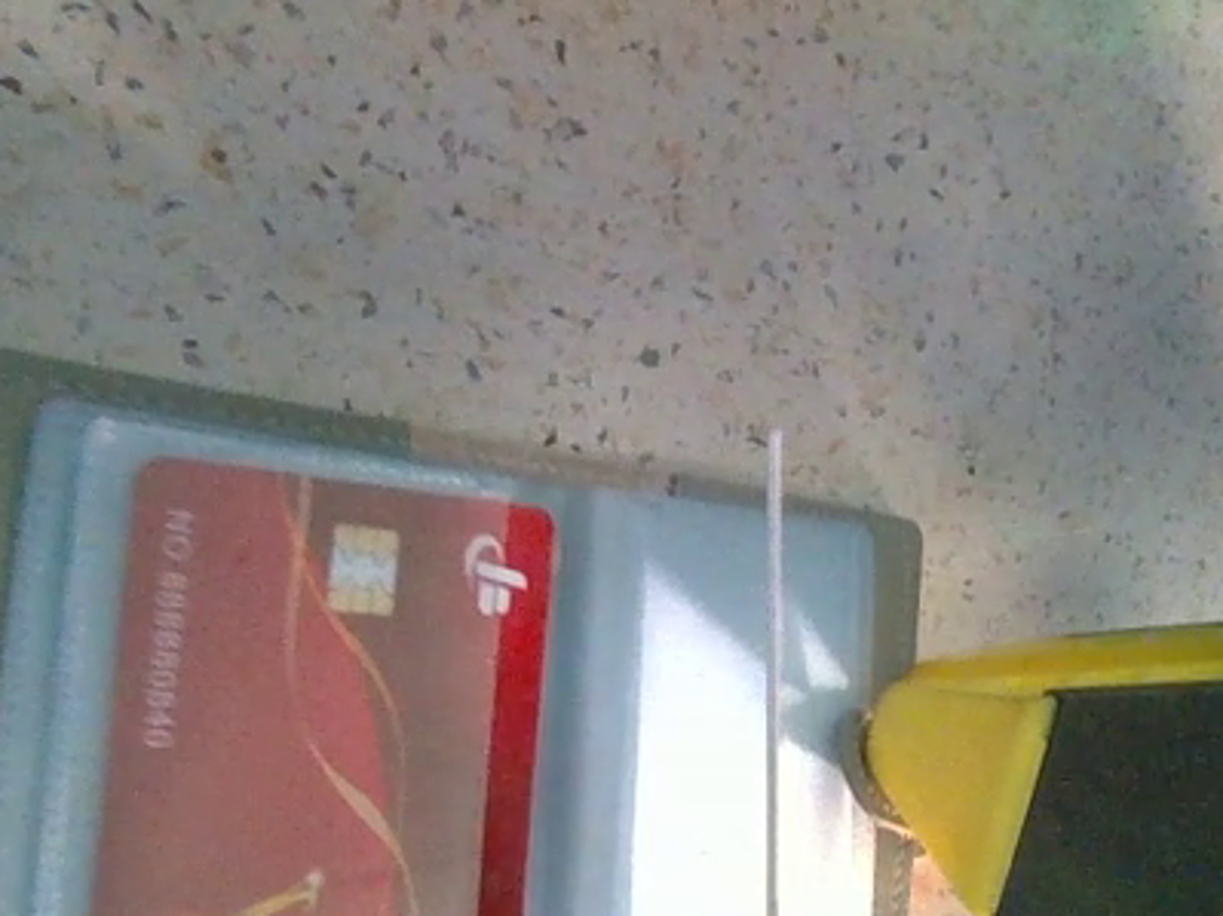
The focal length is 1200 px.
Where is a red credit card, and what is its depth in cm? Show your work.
Position in the image: (329, 663)
Edges: (103, 837), (521, 881)
Span in the image = √((521 − 103)² + (881 − 837)²) = 420 px
Actual span ≈ 5.3 cm
Depth = focal length × actual span ÷ span in the image = 1200 × 5.3 ÷ 420 = 15.1 cm
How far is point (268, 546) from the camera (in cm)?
15.3
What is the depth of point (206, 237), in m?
0.15
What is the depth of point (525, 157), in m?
0.18
